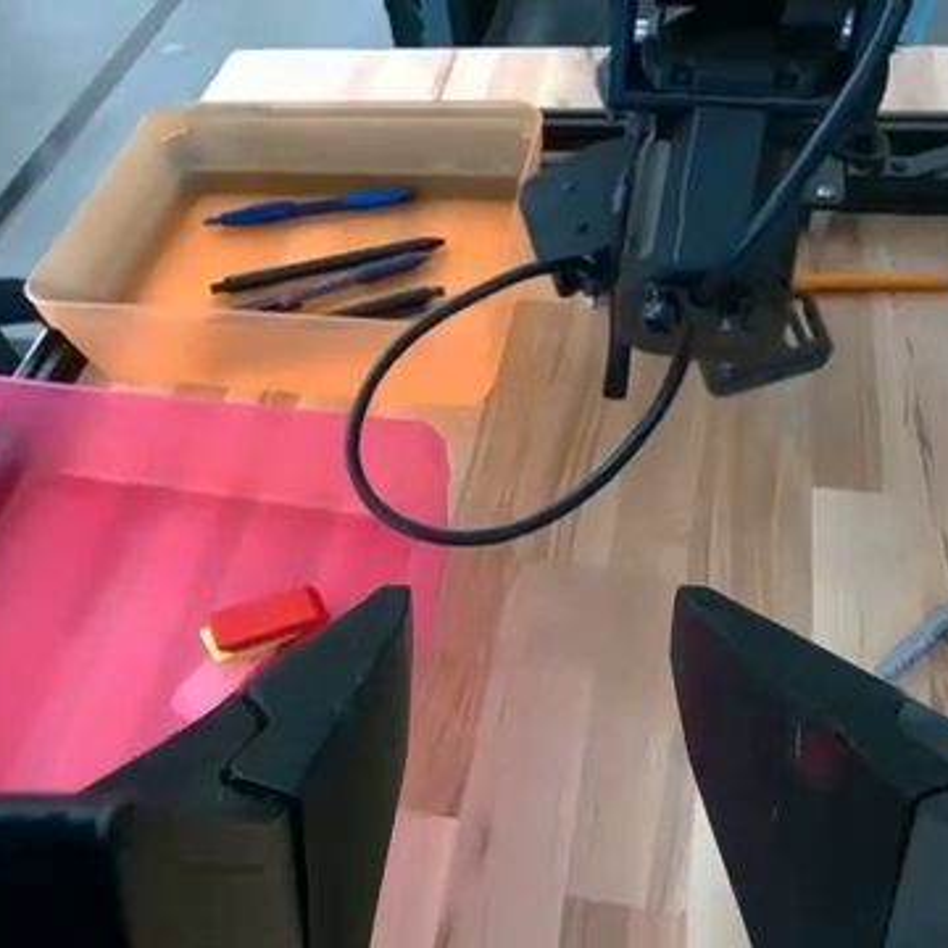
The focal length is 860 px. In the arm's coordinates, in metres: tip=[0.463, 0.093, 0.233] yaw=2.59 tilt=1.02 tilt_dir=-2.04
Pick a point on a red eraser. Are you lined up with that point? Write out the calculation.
Red eraser: at (264, 625)
Spot straight below the gripper: below the picture
Error right in the picture ~ -0.132 m
Error up in the picture ~ 0.125 m
Picture right, in the arm's axes = (cos(yaw), sin(yaw)) = (cos(2.59), sin(2.59)) = (-0.852, 0.524)
Picture up, in the arm's axes = (-sin(yaw), cos(yaw)) = (-0.524, -0.852)
Move = error right * picture right + error up * picture up = -0.132 * (-0.852, 0.524) + 0.125 * (-0.524, -0.852) = (0.047, -0.176) m
Target = tip + move = (0.463, 0.093) + (0.047, -0.176) = (0.510, -0.083) m
Length of the move = sqrt(0.047**2 + (-0.176)**2) = 0.182 m
Lined up (within 0.02 m)? 0.182 >= 0.02, so no
